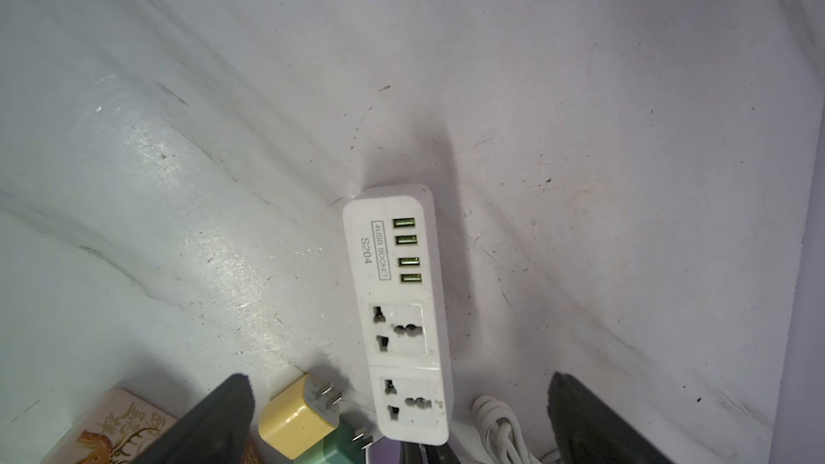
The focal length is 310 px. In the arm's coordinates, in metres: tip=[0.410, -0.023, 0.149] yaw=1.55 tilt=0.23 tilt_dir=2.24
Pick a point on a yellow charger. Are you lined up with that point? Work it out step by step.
Yellow charger: at (299, 417)
Going straight down, the gripper lands at: (380, 261)
Error right in the image ≈ -0.060 m
Error up in the image ≈ -0.123 m
Image right, in the arm's axes = (cos(yaw), sin(yaw)) = (cos(1.55), sin(1.55)) = (0.021, 1.000)
Image up, in the arm's axes = (-sin(yaw), cos(yaw)) = (-1.000, 0.021)
Move = error right × image right + error up × image up = -0.060 × (0.021, 1.000) + (-0.123) × (-1.000, 0.021) = (0.122, -0.063) m
Goal = tip + move = (0.410, -0.023) + (0.122, -0.063) = (0.532, -0.086) m
Length of the move = √(0.122² + (-0.063)²) = 0.137 m
Lined up (within 0.02 m)? 0.137 ≥ 0.02, so no
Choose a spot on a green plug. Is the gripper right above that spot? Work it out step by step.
Green plug: at (330, 463)
Going straight down, the gripper lands at: (380, 261)
Error right in the image ≈ -0.043 m
Error up in the image ≈ -0.172 m
Image right, in the arm's axes = (cos(yaw), sin(yaw)) = (cos(1.55), sin(1.55)) = (0.021, 1.000)
Image up, in the arm's axes = (-sin(yaw), cos(yaw)) = (-1.000, 0.021)
Move = error right × image right + error up × image up = -0.043 × (0.021, 1.000) + (-0.172) × (-1.000, 0.021) = (0.171, -0.047) m
Goal = tip + move = (0.410, -0.023) + (0.171, -0.047) = (0.581, -0.070) m
Length of the move = √(0.171² + (-0.047)²) = 0.177 m
Lined up (within 0.02 m)? 0.177 ≥ 0.02, so no
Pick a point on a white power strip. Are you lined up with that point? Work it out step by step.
White power strip: at (389, 218)
Going straight down, the gripper lands at: (380, 261)
Error right in the image ≈ 0.004 m
Error up in the image ≈ 0.024 m
Image right, in the arm's axes = (cos(yaw), sin(yaw)) = (cos(1.55), sin(1.55)) = (0.021, 1.000)
Image up, in the arm's axes = (-sin(yaw), cos(yaw)) = (-1.000, 0.021)
Move = error right × image right + error up × image up = 0.004 × (0.021, 1.000) + 0.024 × (-1.000, 0.021) = (-0.024, 0.005) m
Goal = tip + move = (0.410, -0.023) + (-0.024, 0.005) = (0.386, -0.018) m
Length of the move = √((-0.024)² + 0.005²) = 0.025 m
Lined up (within 0.02 m)? 0.025 ≥ 0.02, so no
